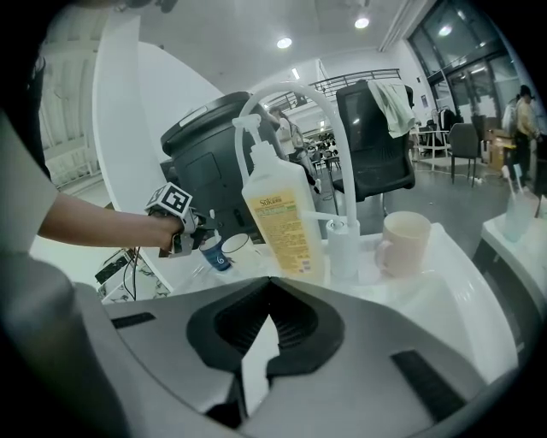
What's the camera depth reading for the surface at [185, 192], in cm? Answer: about 26.9 cm
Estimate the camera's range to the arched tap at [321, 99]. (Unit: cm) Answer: about 12.5 cm
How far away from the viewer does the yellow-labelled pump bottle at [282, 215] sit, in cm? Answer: about 18.7 cm
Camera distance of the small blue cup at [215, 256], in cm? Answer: about 33.7 cm
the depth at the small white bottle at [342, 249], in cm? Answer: about 19.7 cm
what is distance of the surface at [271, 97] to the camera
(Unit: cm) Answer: about 421.9 cm
